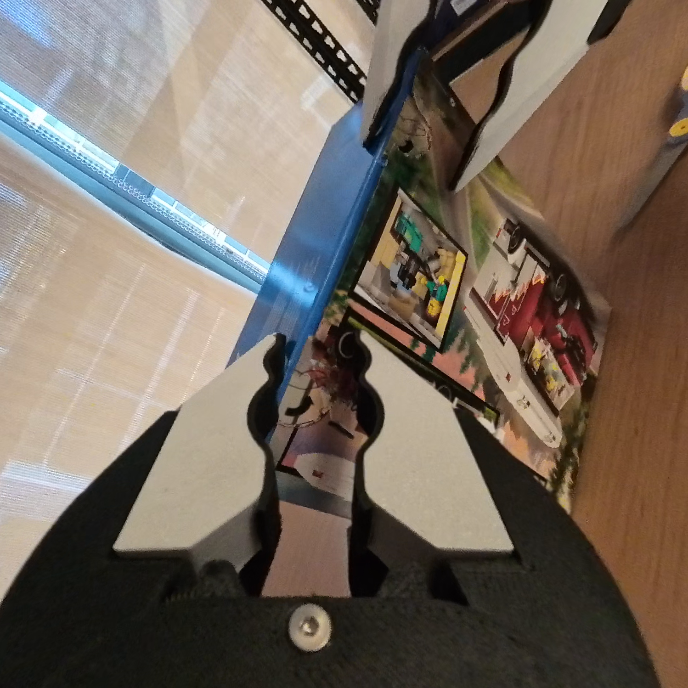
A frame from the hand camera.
### What depth would a depth sensor at the camera report for pixel [59, 92]?
46.7 centimeters.

### What depth would a depth sensor at the camera report for pixel [541, 572]?
5.9 centimeters.

### What depth would a depth sensor at the camera report for pixel [444, 321]?
19.2 centimeters.

### What depth would a depth sensor at the camera report for pixel [245, 186]?
62.2 centimeters.

